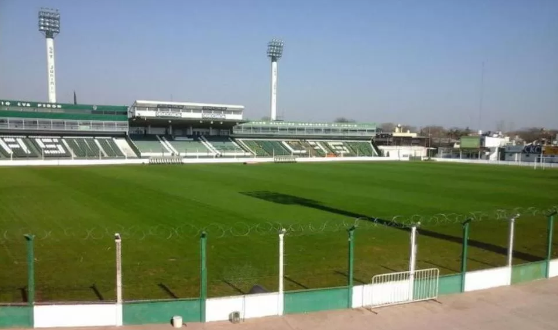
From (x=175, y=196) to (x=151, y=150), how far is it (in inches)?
1628

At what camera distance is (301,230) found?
16.5 m

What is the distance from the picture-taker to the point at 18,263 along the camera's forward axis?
11.7 metres

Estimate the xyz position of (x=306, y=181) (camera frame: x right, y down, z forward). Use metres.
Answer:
(2.18, 1.30, 35.22)

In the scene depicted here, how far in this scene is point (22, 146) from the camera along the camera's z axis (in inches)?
2188

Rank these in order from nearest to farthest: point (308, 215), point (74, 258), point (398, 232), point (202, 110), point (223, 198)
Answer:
point (74, 258), point (398, 232), point (308, 215), point (223, 198), point (202, 110)

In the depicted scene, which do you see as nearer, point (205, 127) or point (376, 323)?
point (376, 323)

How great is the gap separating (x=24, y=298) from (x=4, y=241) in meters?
5.90

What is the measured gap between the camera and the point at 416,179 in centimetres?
3796

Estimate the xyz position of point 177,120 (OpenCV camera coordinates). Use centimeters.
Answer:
(-1453, -639, 6464)

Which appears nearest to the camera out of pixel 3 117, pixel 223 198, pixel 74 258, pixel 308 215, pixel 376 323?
pixel 376 323

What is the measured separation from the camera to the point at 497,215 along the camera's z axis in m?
20.6

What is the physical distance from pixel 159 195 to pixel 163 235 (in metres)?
10.4

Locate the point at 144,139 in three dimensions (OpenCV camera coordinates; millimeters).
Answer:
(-19923, -3836, 66764)

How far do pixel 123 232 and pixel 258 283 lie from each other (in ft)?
24.0

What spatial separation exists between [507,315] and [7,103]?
61.2 meters

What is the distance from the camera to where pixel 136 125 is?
67.4m

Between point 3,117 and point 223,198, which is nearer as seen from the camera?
point 223,198

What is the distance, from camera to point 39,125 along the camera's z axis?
189 feet

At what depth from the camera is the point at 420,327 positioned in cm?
798

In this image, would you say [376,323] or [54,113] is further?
[54,113]

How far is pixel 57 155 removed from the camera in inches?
2221

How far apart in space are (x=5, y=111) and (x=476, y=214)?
55.4 m
